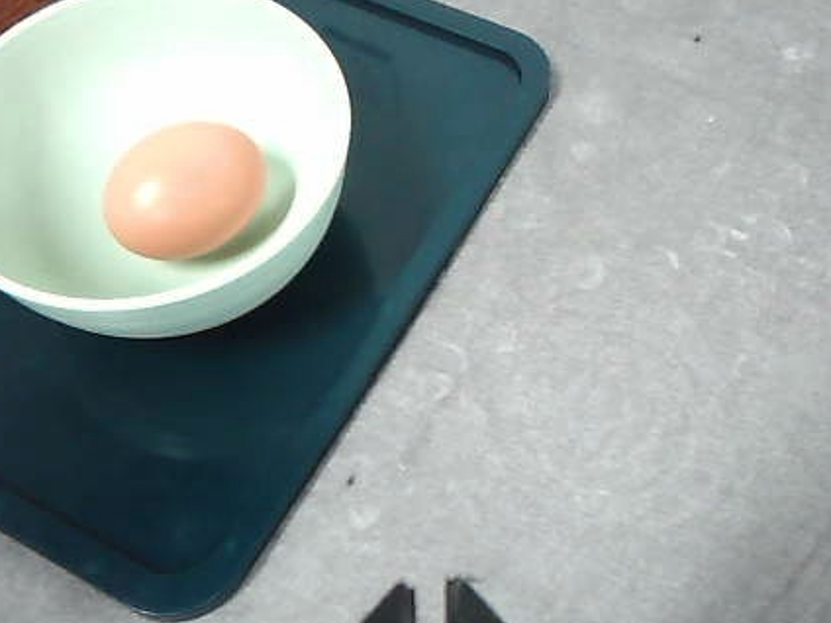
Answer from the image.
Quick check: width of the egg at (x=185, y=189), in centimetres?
Close to 5.3 centimetres.

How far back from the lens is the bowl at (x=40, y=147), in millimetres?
312 millimetres or so.

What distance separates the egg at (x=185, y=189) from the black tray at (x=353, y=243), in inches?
2.6 inches

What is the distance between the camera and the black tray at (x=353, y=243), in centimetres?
33.1 centimetres.

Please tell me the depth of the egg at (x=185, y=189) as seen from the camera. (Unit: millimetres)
Depth: 290 millimetres.

